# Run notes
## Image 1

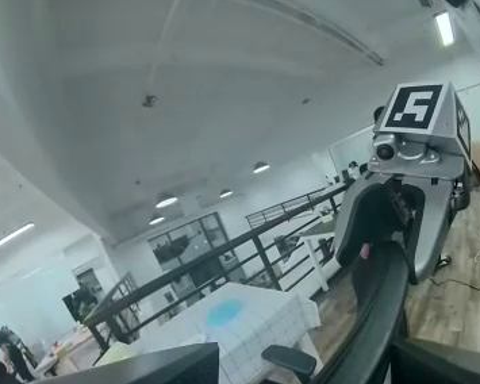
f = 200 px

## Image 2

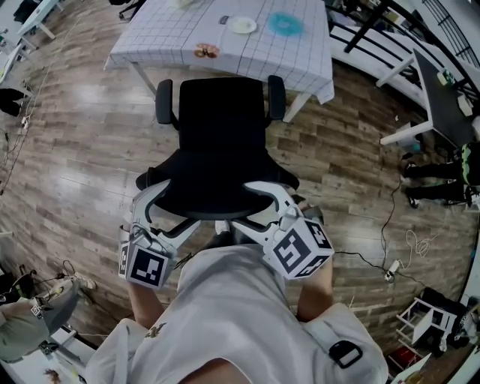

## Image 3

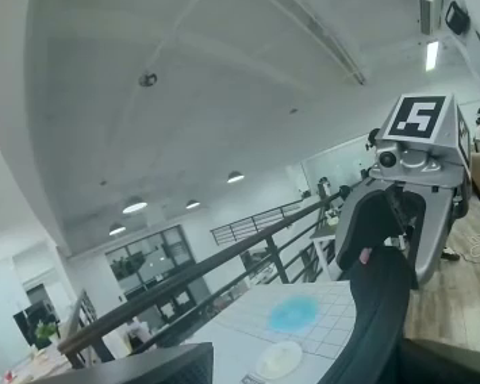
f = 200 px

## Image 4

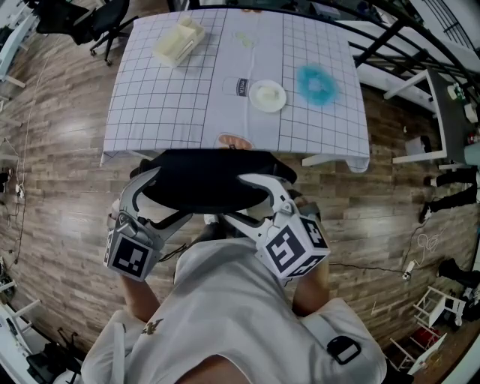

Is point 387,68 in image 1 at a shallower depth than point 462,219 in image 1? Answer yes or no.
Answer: No.
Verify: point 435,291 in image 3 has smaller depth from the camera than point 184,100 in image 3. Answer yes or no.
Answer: Yes.
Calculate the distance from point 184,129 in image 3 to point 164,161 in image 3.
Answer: 1.07 metres.
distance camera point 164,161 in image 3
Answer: 4.84 metres.
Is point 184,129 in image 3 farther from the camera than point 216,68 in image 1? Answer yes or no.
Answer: Yes.
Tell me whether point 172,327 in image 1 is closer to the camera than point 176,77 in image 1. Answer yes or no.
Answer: Yes.
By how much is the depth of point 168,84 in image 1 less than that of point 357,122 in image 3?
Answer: 1.70 metres.
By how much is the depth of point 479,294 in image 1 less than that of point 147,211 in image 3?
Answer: 5.45 metres.
